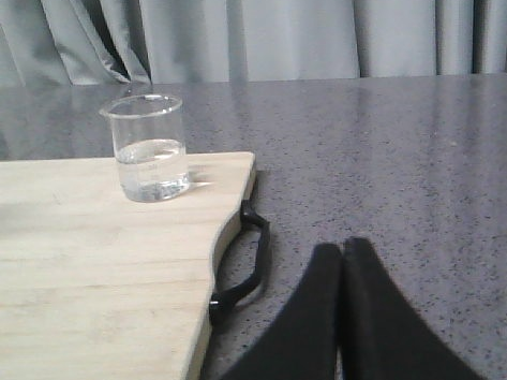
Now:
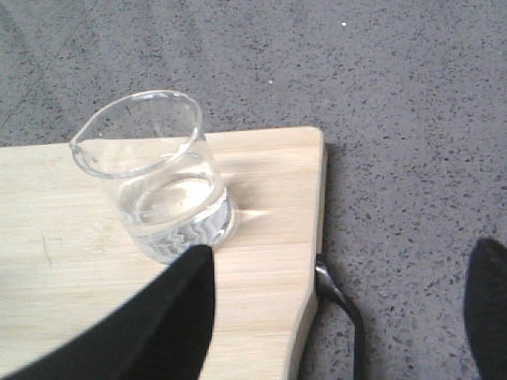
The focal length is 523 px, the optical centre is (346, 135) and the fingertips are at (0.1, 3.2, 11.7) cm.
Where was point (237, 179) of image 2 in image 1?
[194, 171]
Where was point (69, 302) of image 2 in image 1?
[72, 217]
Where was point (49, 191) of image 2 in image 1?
[59, 177]
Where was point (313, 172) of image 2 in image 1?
[245, 168]
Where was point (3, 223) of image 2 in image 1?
[25, 190]
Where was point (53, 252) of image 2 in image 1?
[61, 200]
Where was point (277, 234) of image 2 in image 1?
[217, 191]
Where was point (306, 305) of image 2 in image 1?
[232, 216]
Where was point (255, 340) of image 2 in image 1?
[198, 226]
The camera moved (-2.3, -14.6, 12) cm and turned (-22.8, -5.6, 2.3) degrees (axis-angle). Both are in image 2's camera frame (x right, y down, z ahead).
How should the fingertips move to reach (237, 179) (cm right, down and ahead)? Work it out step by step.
Same point in image 1: (194, 171)
Lens distortion: small
Without the rotation = (194, 171) rotated by (22.8, 5.6, -2.3) degrees = (240, -37)
Disparity in y = -37 − 179 = -216 px
Pixels from centre = -37 − 135 = -172 px
Depth = (focal length × move down − pixels from centre × move ahead) / disparity = (523 × (-14.6) − (-172) × 12) / (-216) = (-7635.8 − (-2064)) / (-216) = -5571.8 / (-216) = 25.8 cm
Right of the camera = (x − centre x) × depth / focal length = (237 − 346) × 25.8 / 523 = -5.4 cm
Down from the camera = (y − centre y) × depth / focal length = (179 − 135) × 25.8 / 523 = 2.2 cm
Offset = (right, down, depth) − fingertips = (-5.4, 2.2, 25.8) − (0.1, 3.2, 11.7) = (-5.5, -1.0, 14.1) cm
Is that point where the fingertips would close? no
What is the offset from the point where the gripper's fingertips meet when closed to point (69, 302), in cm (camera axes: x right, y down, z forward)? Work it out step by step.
Same point in image 1: (72, 217)
Lens distortion: small
Without the rotation = (72, 217) rotated by (22.8, 5.6, -2.3) degrees = (131, 16)
Disparity in y = 16 − 302 = -286 px
Pixels from centre = 16 − 135 = -119 px
Depth = (focal length × move down − pixels from centre × move ahead) / disparity = (523 × (-14.6) − (-119) × 12) / (-286) = (-7635.8 − (-1428)) / (-286) = -6207.8 / (-286) = 21.7 cm
Right of the camera ≈ -11.4 cm
Down from the camera ≈ 6.8 cm
Offset = (right, down, depth) − fingertips = (-11.4, 6.8, 21.7) − (0.1, 3.2, 11.7) = (-11.5, 3.6, 10.0) cm
Is that point where the fingertips would close? no
